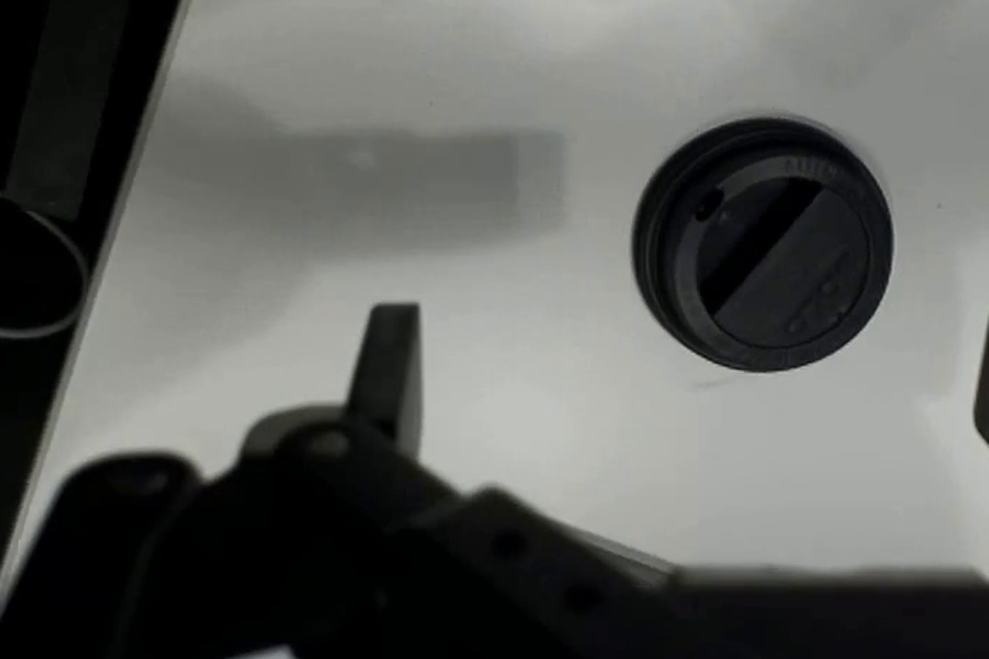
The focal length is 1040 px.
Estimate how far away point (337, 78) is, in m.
0.296
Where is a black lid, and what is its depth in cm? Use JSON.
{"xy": [761, 227], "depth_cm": 30.1}
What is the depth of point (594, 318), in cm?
32.5
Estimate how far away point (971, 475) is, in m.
0.356
